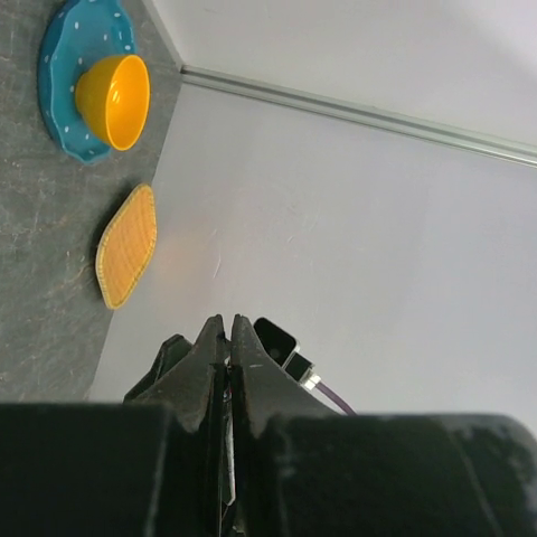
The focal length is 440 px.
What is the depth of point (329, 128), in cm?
86.0
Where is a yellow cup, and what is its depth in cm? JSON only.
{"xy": [119, 84], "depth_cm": 53.2}
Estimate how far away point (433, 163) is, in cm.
82.5
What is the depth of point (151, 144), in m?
0.803
